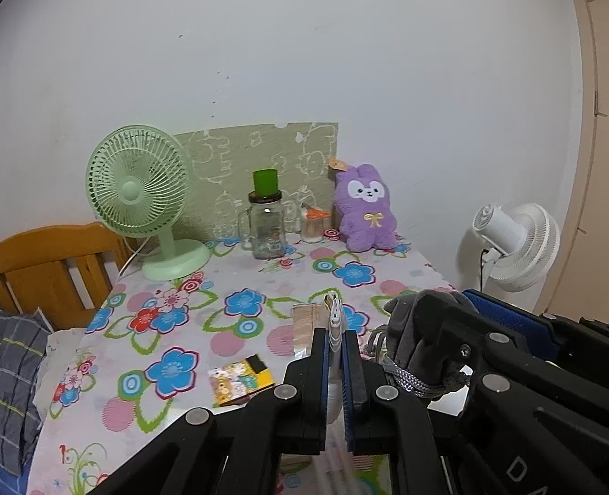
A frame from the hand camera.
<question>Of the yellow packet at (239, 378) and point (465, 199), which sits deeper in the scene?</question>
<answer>point (465, 199)</answer>
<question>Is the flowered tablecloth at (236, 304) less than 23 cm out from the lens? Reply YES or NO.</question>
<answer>NO</answer>
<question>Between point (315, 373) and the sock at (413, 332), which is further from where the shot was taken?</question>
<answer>sock at (413, 332)</answer>
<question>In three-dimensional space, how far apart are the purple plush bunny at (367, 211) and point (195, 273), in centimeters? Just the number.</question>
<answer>40</answer>
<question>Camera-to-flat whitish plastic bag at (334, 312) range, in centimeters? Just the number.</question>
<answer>12</answer>
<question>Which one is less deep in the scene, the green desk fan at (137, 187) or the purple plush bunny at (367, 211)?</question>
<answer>green desk fan</answer>
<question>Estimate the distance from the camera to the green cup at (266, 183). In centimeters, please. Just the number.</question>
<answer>56</answer>
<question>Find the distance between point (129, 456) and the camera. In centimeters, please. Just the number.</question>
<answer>21</answer>
